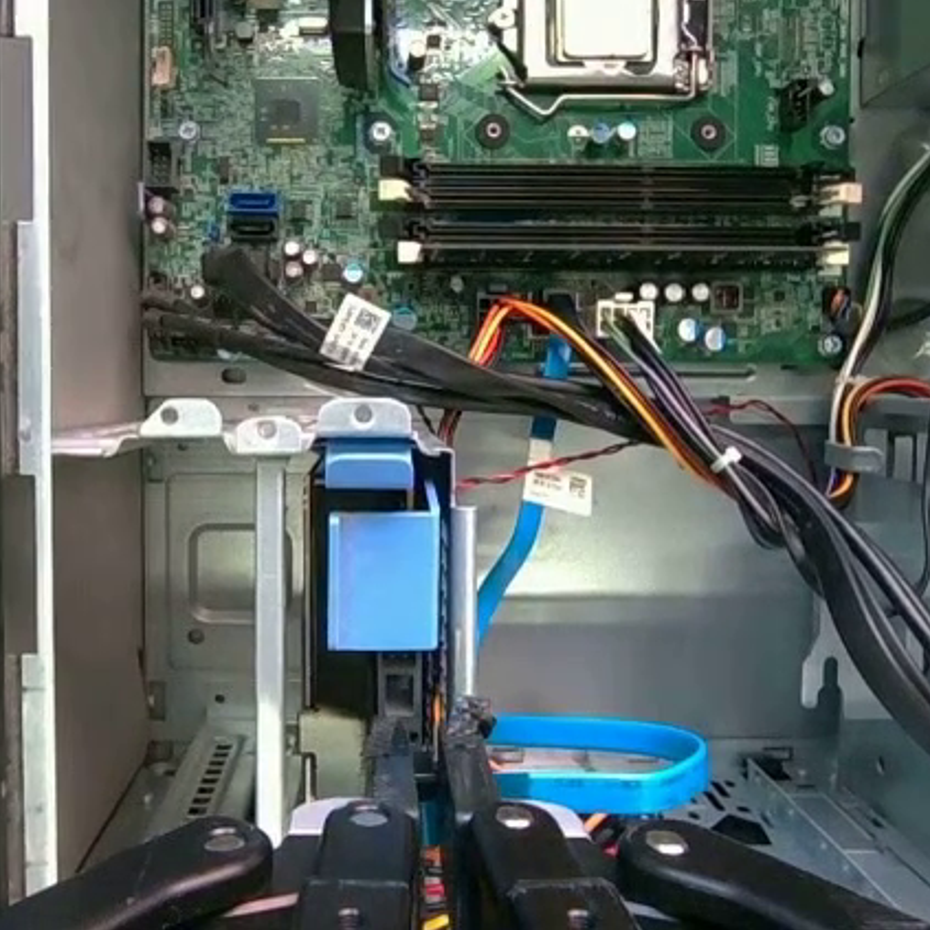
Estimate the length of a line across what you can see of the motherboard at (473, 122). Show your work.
Actual span ≈ 24.4 cm
Opposite edges: (146, 122), (849, 122)
Span in the image = 849 - 146 = 703 px
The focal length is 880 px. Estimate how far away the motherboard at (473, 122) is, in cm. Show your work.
Depth = focal length · actual span / span in the image = 880 · 24.4 / 703 = 30.5 cm
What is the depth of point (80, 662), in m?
0.24
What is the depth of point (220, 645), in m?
0.32
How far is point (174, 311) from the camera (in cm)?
27.1
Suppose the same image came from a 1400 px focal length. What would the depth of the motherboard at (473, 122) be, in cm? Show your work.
Depth = focal length · actual span / span in the image = 1400 · 24.4 / 703 = 48.6 cm
